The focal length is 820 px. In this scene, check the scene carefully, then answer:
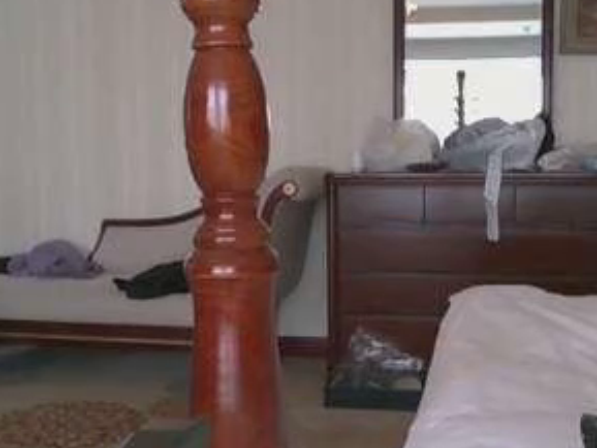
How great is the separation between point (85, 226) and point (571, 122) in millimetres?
2389

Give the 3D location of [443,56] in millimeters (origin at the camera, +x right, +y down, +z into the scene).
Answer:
(653, -750, 3638)

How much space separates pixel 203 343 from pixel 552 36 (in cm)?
317.6

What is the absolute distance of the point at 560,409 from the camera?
93.3 cm

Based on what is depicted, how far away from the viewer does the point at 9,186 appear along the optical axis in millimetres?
4228

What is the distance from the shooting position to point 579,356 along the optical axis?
1223 millimetres

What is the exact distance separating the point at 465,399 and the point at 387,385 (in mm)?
2125

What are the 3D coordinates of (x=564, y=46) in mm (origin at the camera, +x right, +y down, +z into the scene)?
(1181, -786, 3544)

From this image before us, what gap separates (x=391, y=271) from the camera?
10.858 ft

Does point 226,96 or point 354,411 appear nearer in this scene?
point 226,96

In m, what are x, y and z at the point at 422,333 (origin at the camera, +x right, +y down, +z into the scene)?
(0.510, 0.447, 3.292)

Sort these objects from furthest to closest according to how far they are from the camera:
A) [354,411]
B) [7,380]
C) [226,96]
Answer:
1. [7,380]
2. [354,411]
3. [226,96]

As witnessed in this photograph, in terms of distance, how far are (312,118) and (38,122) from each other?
1.402m

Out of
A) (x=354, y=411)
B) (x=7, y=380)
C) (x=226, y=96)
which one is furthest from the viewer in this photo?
(x=7, y=380)

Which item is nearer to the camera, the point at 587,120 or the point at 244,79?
the point at 244,79

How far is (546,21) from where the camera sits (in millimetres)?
3526

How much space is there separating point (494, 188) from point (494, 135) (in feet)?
0.851

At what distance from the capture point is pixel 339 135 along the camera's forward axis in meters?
3.817

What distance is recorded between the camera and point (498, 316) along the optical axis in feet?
4.916

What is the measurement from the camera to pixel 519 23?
3.552m

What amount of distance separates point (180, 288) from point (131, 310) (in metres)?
0.215

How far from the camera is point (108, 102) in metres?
4.075
